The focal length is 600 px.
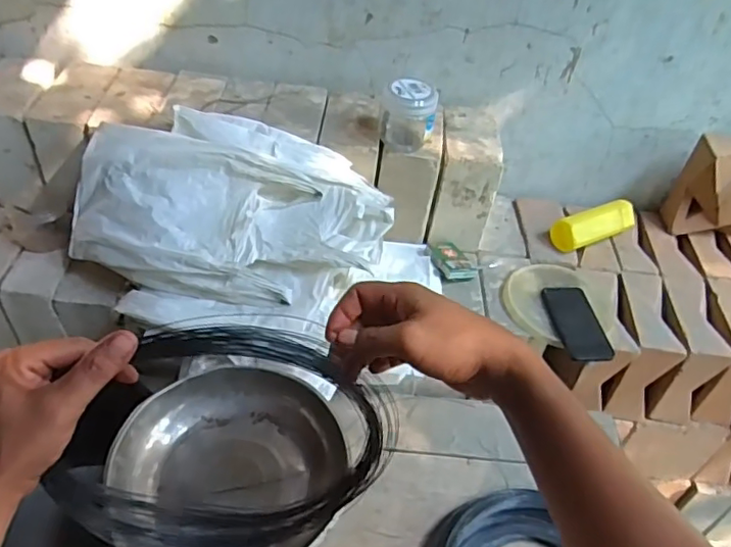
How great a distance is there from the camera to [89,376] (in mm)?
391

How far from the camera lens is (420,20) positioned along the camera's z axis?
1.094 meters

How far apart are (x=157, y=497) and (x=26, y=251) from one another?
23.99 inches

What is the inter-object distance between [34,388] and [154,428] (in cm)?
26.9

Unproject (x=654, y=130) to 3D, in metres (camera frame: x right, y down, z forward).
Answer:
(0.596, -0.295, 1.227)

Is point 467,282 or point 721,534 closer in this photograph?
point 467,282

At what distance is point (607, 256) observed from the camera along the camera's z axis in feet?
3.941

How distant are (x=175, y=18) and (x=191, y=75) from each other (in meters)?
0.100

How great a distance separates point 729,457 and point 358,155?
3.241ft

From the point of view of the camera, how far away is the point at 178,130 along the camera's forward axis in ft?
3.199

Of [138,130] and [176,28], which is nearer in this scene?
[138,130]

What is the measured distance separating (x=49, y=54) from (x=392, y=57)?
2.157 feet

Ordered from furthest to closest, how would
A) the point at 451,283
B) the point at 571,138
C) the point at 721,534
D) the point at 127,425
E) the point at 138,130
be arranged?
1. the point at 721,534
2. the point at 571,138
3. the point at 451,283
4. the point at 138,130
5. the point at 127,425

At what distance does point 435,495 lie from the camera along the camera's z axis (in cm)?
91.5

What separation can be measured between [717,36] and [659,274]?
0.454 metres

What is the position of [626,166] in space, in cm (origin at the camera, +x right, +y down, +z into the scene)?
(56.4, -23.1, 128.8)

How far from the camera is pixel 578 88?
1171 millimetres

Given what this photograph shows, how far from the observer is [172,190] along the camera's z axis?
93.0 centimetres

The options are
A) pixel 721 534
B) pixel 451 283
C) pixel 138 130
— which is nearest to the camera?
pixel 138 130

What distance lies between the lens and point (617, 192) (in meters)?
1.325

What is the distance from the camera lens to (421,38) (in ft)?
3.659

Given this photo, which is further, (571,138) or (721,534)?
(721,534)

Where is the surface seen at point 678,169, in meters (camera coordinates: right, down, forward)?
(0.659, -0.218, 1.255)
